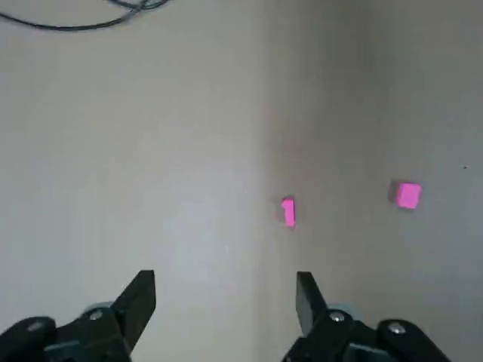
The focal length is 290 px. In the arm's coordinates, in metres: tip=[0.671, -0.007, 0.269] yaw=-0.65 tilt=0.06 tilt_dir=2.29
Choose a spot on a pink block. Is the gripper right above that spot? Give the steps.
Pink block: at (408, 194)
Where the gripper would land: (250, 198)
Offset right in the picture ≈ 0.215 m
Offset up in the picture ≈ 0.009 m
Picture right, in the arm's axes = (cos(yaw), sin(yaw)) = (cos(-0.65), sin(-0.65)) = (0.796, -0.605)
Picture up, in the arm's axes = (-sin(yaw), cos(yaw)) = (0.605, 0.796)
Move = offset right · picture right + offset up · picture up = 0.215 · (0.796, -0.605) + 0.009 · (0.605, 0.796) = (0.177, -0.123) m
Goal = tip + move = (0.671, -0.007) + (0.177, -0.123) = (0.848, -0.130) m
Distance to move = √(0.177² + (-0.123)²) = 0.216 m
Lined up (within 0.02 m)? 0.216 ≥ 0.02, so no
